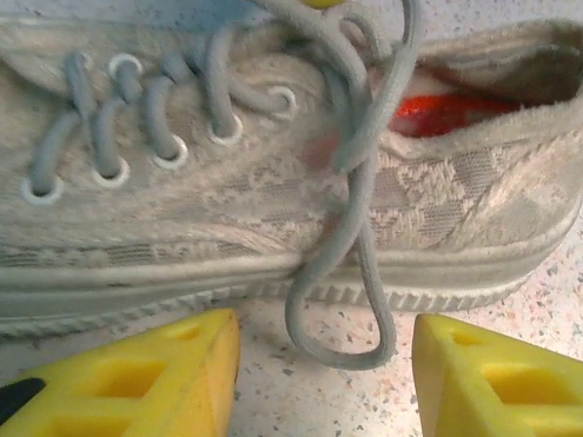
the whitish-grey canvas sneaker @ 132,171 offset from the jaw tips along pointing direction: 3.0 cm
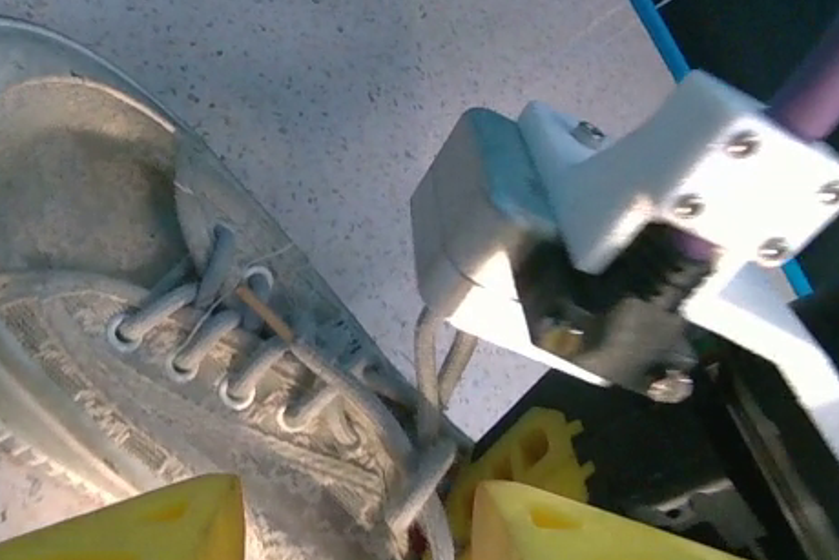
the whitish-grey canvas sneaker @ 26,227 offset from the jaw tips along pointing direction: 8.3 cm
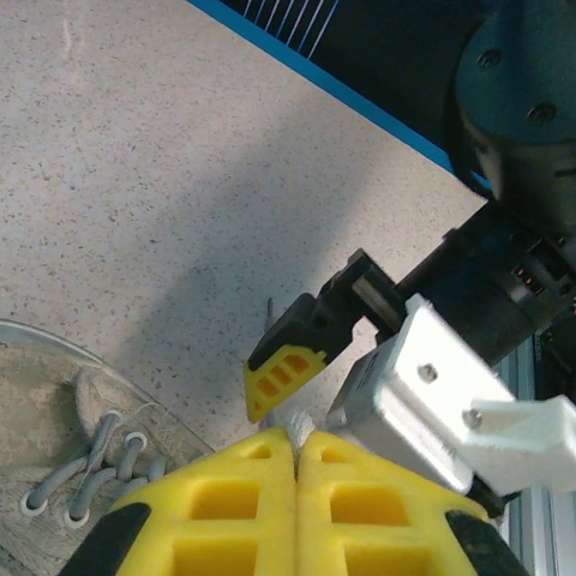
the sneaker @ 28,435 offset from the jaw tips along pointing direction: 6.7 cm
